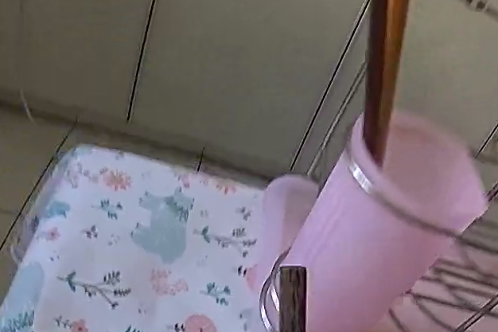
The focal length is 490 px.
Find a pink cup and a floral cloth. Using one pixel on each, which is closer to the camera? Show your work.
Pink cup: at (361, 254), depth ≈ 19.5 cm
Floral cloth: at (127, 308), depth ≈ 27.6 cm
Comparison: 19.5 < 27.6
Closer to the camera: pink cup
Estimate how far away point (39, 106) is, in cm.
102.2
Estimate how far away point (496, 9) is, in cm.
83.7
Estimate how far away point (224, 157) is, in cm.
112.8
